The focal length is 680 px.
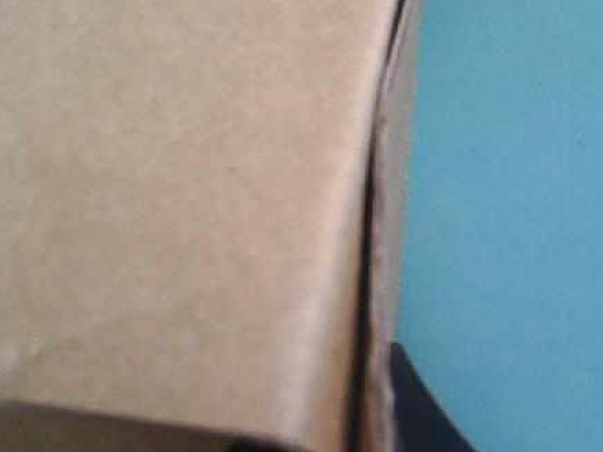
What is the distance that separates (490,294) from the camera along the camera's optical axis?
0.303 meters

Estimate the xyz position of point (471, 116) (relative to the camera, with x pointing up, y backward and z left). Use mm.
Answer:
(53, -326, -83)

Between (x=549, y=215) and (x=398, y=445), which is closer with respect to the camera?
(x=398, y=445)

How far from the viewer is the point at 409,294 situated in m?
0.307

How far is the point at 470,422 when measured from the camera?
0.290 meters

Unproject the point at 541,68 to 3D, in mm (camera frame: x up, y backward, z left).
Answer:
(77, -327, -118)

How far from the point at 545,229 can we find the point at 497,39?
100 millimetres

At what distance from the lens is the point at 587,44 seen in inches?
12.90

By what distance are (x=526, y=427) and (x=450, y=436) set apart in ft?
0.726

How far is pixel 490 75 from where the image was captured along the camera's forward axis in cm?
33.0

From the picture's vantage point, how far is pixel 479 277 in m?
0.305

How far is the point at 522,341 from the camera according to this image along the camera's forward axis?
0.972 ft

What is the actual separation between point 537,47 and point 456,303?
5.31 inches

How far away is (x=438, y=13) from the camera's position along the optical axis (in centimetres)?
34.2

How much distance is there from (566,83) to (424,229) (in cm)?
10.1

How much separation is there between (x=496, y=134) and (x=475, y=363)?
0.109 metres

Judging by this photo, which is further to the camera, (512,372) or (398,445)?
(512,372)

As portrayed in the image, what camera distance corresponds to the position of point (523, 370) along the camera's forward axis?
293 millimetres

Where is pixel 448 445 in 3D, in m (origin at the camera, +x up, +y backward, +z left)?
(-0.028, -0.085, -0.018)
